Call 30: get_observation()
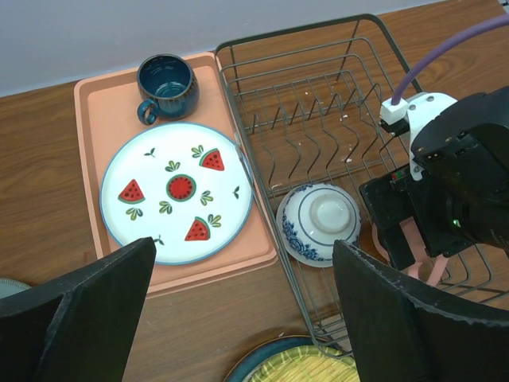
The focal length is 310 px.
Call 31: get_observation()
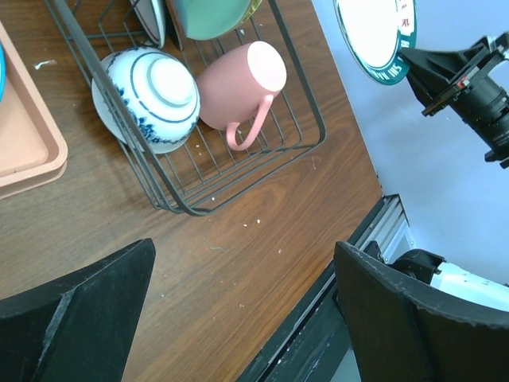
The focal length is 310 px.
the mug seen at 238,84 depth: 0.342 metres
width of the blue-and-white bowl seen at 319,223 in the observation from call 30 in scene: 0.106 metres
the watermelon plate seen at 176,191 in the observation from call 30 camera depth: 0.433 metres
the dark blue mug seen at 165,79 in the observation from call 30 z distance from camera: 0.468 metres
